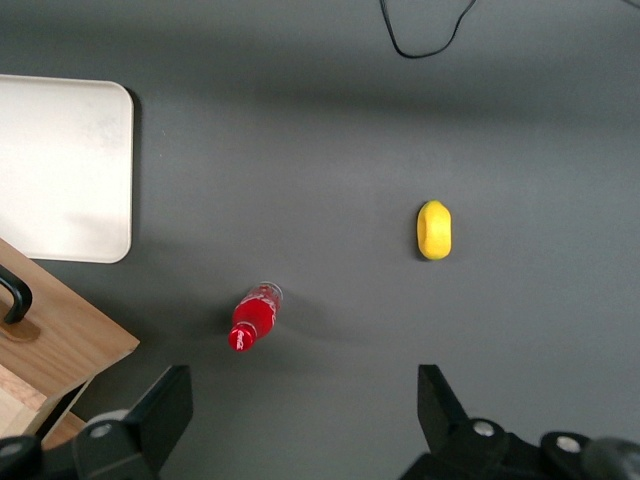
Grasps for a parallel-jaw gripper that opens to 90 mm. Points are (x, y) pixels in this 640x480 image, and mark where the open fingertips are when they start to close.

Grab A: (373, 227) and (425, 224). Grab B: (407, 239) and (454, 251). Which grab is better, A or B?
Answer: B

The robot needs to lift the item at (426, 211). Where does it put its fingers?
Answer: [[413, 252], [451, 209]]

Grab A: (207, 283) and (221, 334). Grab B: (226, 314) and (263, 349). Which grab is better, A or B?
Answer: B

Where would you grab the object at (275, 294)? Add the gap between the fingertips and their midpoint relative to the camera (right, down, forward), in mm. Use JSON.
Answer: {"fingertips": [[229, 315], [267, 340]], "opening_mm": 51, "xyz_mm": [-86, 99, 437]}

